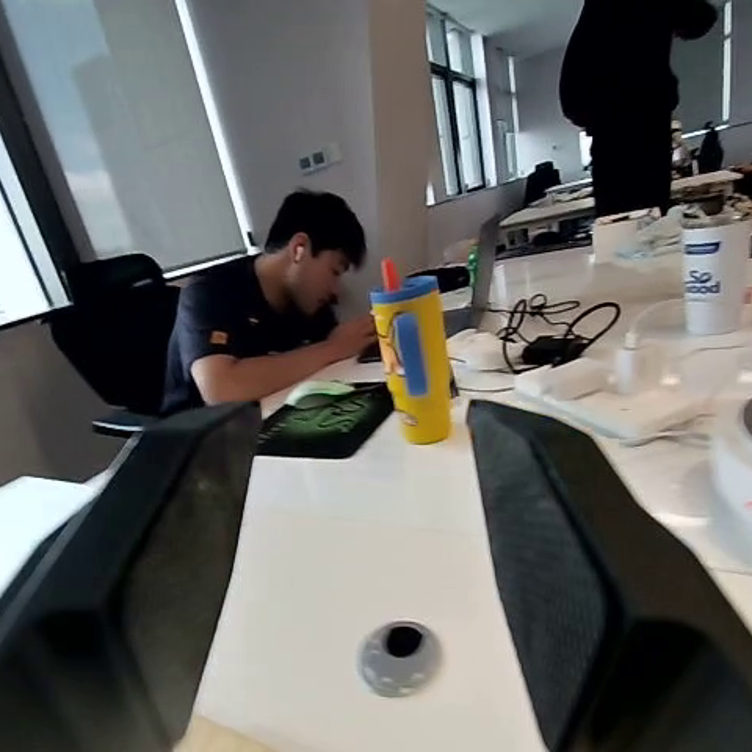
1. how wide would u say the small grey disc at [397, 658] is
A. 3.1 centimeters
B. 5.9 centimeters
B. 5.9 centimeters
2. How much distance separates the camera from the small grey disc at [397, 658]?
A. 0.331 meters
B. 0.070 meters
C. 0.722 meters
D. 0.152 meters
A. 0.331 meters
